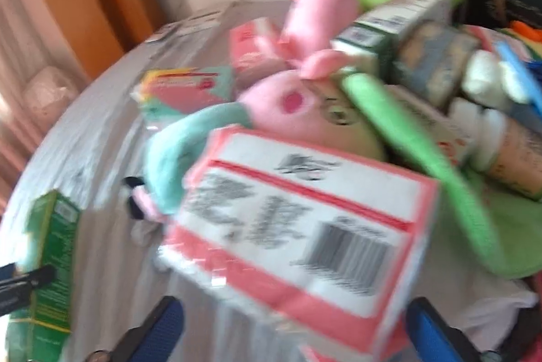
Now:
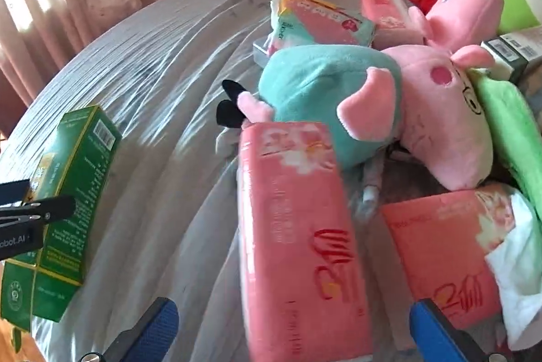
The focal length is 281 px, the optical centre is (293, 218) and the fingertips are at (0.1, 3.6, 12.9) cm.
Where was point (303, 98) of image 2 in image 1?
[171, 184]
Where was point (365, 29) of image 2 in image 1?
[222, 80]
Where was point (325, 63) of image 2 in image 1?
[178, 143]
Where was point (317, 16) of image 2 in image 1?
[174, 89]
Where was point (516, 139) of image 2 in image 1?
[392, 133]
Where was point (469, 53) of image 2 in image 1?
[317, 62]
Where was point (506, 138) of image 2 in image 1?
[386, 134]
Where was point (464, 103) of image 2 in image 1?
[323, 121]
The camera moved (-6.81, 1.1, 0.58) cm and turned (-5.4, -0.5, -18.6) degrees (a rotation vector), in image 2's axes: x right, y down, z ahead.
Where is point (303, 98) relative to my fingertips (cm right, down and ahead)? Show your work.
In image 1: (171, 184)
Lens distortion: small
Corrected for the turn = (171, 184) rotated by (5.4, 0.5, 18.6) degrees = (193, 120)
Disparity in x = 193 − 303 = -110 px
Pixels from centre = 193 − 293 = -100 px
Depth = (focal length × move right − pixels from centre × move ahead) / disparity = (281 × (-6.81) − (-100) × 0.58) / (-110) = (-1913.61 − (-58)) / (-110) = -1855.61 / (-110) = 16.9 cm
Right of the camera ≈ 0.6 cm
Down from the camera ≈ -7.7 cm
From the fingertips = (right, down, depth) − fingertips = (0.6, -7.7, 16.9) − (0.1, 3.6, 12.9) = (0.5, -11.3, 4.0) cm
If I closed now, would that point be between the fingertips? no
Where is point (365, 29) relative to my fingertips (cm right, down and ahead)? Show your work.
In image 1: (222, 80)
Lens distortion: too large to triangulate
Depth ≈ 17.7 cm
Right of the camera ≈ 5.5 cm
Down from the camera ≈ -14.7 cm
From the fingertips = (right, down, depth) − fingertips = (5.5, -14.7, 17.7) − (0.1, 3.6, 12.9) = (5.4, -18.3, 4.8) cm
If I closed now, would that point be between the fingertips? no
